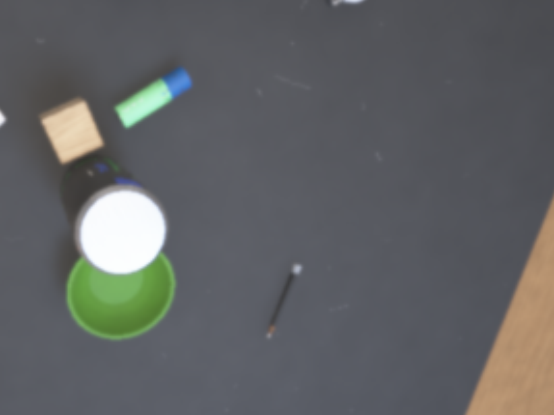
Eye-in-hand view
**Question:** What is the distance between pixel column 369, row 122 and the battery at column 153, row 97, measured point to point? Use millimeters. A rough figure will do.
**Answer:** about 225 millimeters

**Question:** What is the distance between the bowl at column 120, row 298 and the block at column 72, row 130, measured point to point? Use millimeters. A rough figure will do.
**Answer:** about 173 millimeters

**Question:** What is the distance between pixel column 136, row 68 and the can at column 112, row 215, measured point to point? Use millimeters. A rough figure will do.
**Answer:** about 157 millimeters

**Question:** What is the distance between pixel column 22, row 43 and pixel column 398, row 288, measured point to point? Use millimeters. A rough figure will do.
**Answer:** about 474 millimeters

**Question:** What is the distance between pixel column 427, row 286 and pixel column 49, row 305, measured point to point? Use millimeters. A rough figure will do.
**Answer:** about 438 millimeters

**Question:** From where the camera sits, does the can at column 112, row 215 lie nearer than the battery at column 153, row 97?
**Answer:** yep

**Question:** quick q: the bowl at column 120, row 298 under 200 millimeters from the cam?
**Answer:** nope

